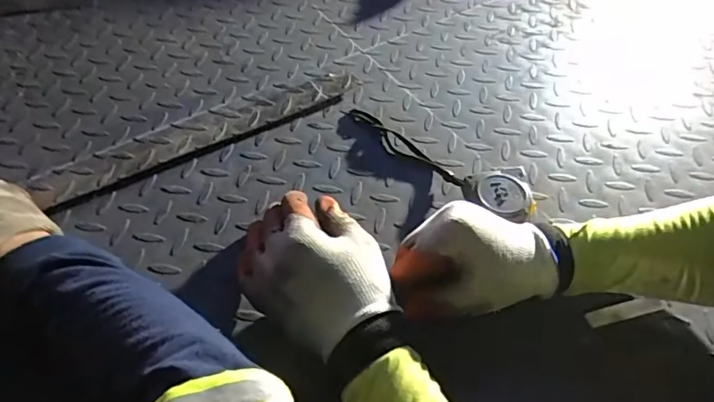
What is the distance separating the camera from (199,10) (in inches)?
27.37

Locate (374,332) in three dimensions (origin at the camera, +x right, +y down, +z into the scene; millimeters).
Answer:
(12, 92, 350)

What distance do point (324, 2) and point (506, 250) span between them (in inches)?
18.50

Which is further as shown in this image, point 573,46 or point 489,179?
point 573,46

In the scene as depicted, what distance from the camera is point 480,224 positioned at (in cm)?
41.0

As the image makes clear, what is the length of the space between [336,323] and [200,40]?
0.460 meters

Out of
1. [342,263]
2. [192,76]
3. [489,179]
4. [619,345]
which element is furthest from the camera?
[192,76]

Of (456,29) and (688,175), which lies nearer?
(688,175)

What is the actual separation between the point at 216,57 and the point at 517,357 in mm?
492

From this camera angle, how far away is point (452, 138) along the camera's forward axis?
1.857 feet

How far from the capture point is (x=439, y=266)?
394 millimetres

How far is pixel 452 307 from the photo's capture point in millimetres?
394

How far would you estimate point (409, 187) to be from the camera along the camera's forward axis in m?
0.522

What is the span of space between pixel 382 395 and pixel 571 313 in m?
0.203

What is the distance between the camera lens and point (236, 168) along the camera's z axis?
0.528 m

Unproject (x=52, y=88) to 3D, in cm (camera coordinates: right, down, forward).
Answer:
(-36.1, -13.4, 59.2)

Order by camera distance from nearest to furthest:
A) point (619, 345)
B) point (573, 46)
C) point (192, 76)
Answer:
point (619, 345)
point (192, 76)
point (573, 46)

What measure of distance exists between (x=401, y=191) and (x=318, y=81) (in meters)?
0.189

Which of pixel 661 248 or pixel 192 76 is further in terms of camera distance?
pixel 192 76

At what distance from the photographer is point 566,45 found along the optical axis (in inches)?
26.98

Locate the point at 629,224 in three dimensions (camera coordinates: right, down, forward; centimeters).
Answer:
(22.7, 1.9, 41.5)

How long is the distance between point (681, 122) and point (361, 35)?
0.408 metres

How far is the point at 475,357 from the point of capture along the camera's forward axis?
1.352 feet
